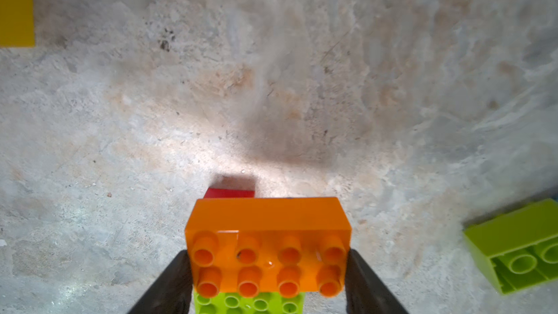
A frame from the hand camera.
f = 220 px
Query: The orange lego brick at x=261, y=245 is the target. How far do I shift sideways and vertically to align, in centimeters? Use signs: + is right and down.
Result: (-0.2, -1.3)
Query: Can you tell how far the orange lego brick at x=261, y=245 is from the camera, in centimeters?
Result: 8.6
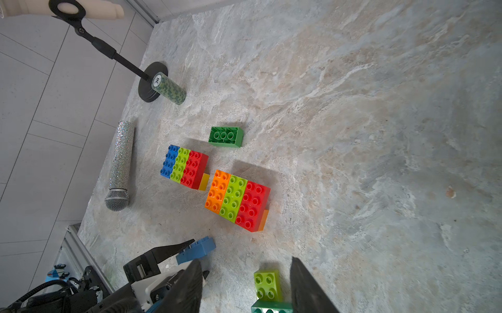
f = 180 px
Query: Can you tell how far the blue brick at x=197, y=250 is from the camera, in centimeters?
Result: 30.7
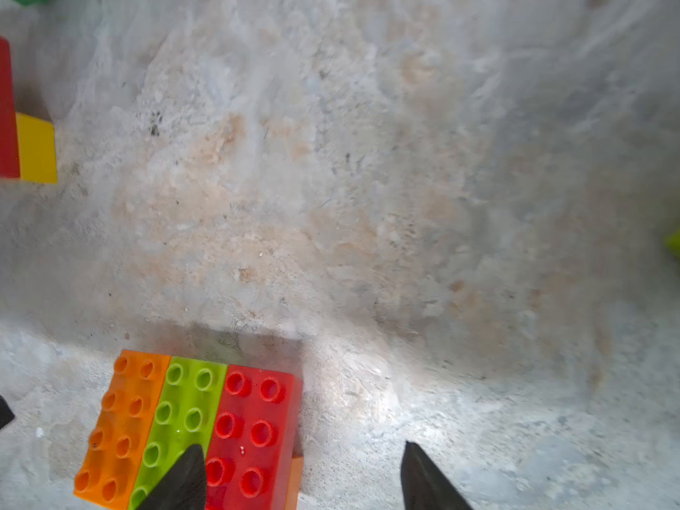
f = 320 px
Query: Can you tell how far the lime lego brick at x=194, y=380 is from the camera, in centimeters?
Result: 13.9
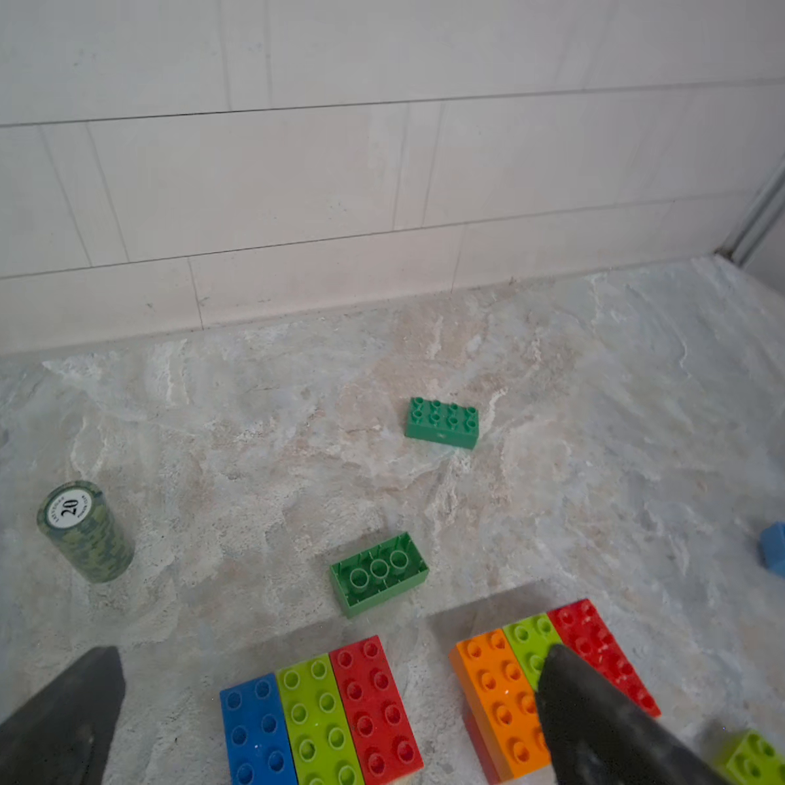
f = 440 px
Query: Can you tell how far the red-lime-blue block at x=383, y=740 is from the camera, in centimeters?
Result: 22.7
